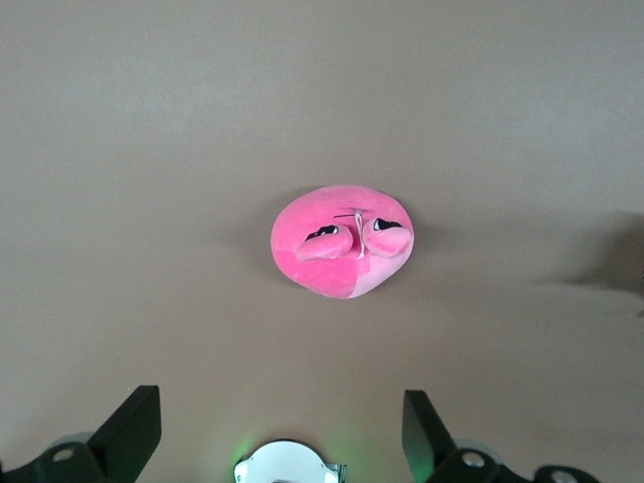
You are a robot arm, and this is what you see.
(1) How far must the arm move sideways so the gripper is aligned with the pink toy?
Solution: 1.8 in to the right, roughly.
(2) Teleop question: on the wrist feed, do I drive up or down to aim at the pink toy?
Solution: Up.
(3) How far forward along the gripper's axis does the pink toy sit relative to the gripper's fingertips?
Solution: 11.1 in ahead.
